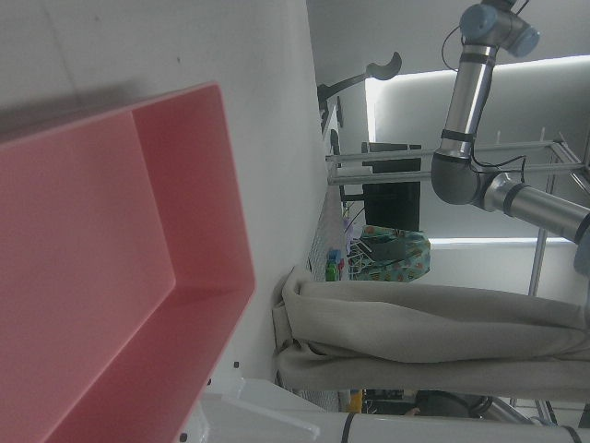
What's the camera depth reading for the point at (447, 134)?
Depth: 1.096 m.
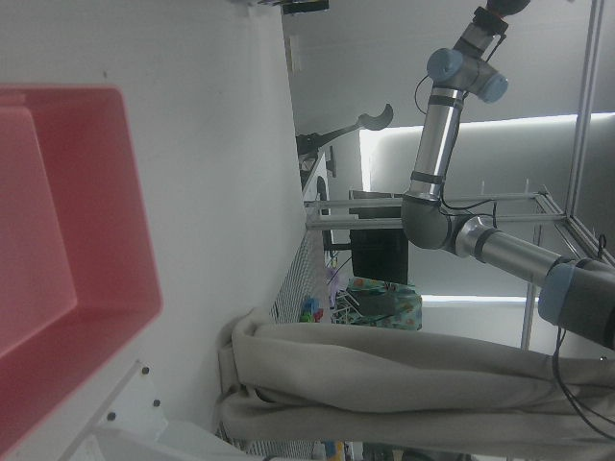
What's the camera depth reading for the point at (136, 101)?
Depth: 0.625 m.
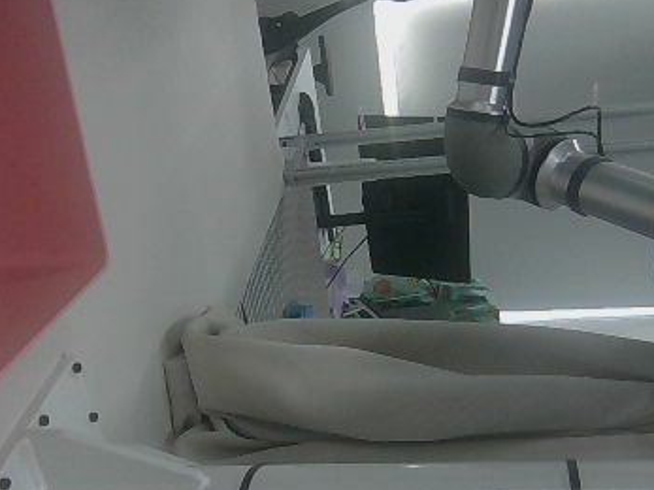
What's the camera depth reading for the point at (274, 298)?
Depth: 1.757 m.
